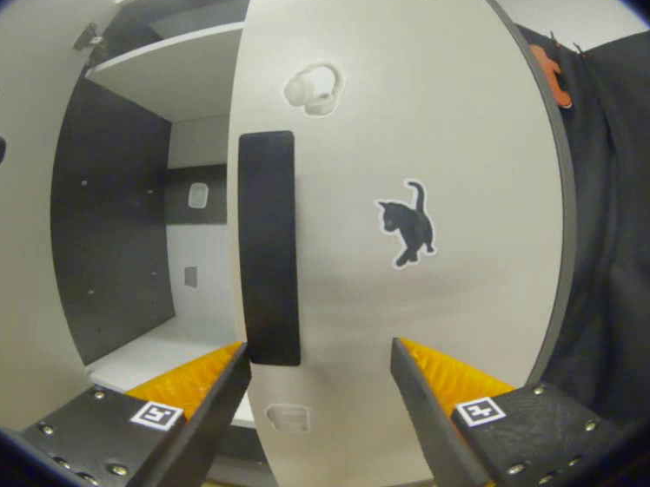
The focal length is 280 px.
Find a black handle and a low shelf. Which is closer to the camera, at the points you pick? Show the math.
Black handle: at (270, 249), depth ≈ 13.2 cm
Low shelf: at (156, 353), depth ≈ 31.6 cm
Depths: 13.2 < 31.6
Closer to the camera: black handle
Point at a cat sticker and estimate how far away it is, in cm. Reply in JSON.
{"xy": [409, 233], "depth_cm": 16.4}
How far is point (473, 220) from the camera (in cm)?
16.1
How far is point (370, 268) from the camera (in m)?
0.165
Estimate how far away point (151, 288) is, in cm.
42.4
